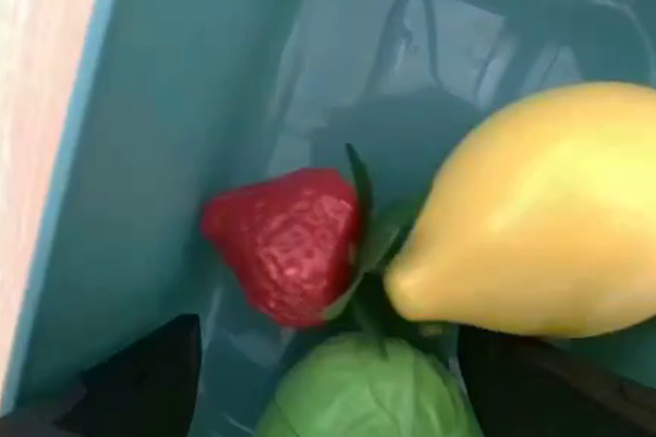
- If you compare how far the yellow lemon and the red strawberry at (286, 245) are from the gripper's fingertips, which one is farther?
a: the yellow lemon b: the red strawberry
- a
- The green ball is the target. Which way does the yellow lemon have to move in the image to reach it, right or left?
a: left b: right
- a
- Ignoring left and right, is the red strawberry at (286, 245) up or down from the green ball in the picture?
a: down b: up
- b
